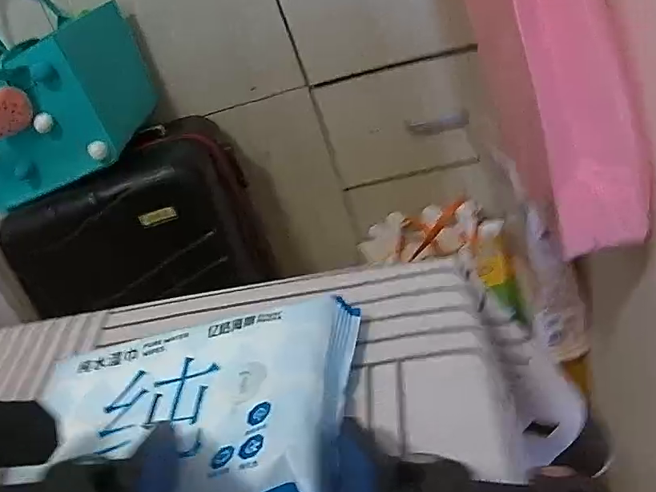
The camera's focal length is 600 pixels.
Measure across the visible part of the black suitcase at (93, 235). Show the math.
Physical size ≈ 37.9 cm
Opposite edges: (7, 260), (247, 193)
Apparent size = √((247 − 7)² + (260 − 193)²) = 249 px
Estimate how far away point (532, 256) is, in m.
0.824
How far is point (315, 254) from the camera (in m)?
1.078
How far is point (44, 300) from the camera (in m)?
0.897
